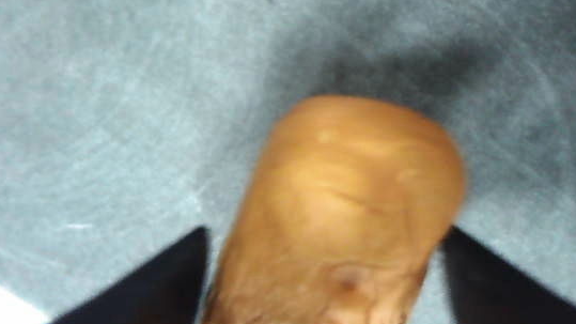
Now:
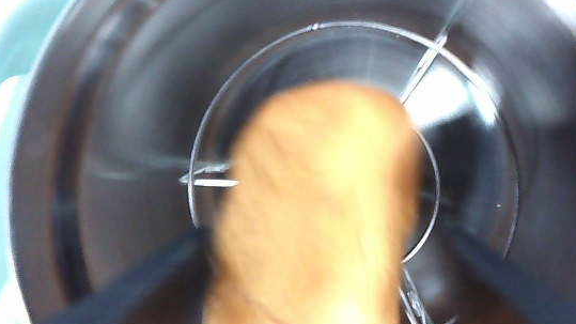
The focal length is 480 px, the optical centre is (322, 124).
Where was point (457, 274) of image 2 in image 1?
on the gripper
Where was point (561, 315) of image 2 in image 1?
on the gripper
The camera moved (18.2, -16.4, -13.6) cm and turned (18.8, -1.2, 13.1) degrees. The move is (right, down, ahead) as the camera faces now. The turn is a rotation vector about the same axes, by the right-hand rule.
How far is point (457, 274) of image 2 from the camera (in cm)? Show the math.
In image 1: it moves with the camera, so can't triangulate
Depth ≈ 10.8 cm
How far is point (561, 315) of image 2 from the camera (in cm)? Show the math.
In image 1: it moves with the camera, so can't triangulate
Depth ≈ 7.9 cm
